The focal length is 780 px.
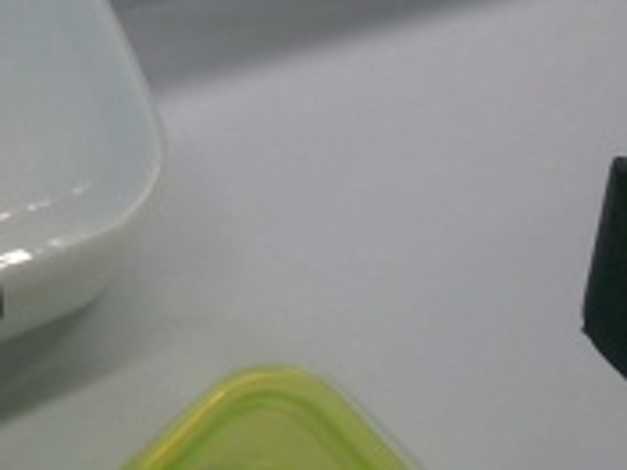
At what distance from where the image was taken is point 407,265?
0.900 ft

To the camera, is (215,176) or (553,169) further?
(553,169)

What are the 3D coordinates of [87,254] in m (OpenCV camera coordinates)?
(-0.052, 0.004, 0.174)

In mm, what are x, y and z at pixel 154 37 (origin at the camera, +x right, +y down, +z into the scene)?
(-58, -72, 278)

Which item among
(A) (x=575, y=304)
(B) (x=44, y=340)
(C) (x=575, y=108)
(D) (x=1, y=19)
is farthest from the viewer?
(C) (x=575, y=108)

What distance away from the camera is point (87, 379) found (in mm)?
219

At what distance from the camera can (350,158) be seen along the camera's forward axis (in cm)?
28.5

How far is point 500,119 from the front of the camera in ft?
1.053

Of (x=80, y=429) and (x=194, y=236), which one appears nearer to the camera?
(x=80, y=429)

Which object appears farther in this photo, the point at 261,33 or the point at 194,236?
the point at 261,33

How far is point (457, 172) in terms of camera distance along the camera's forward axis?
301 mm

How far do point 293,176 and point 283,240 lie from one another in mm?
26

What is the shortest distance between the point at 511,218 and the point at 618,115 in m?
0.086

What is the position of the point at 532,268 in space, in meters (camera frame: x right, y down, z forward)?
(0.080, 0.012, 0.294)

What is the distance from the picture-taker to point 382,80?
30.8 centimetres

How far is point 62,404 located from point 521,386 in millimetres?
151

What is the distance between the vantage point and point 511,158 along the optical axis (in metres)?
0.313

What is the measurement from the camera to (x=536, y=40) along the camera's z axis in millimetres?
349

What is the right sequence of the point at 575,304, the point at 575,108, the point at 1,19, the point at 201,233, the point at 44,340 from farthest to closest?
1. the point at 575,108
2. the point at 575,304
3. the point at 201,233
4. the point at 44,340
5. the point at 1,19

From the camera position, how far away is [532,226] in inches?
11.89

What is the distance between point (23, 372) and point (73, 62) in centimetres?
8.9

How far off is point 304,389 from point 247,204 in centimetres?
8.7

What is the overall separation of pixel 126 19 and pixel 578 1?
21.6 centimetres
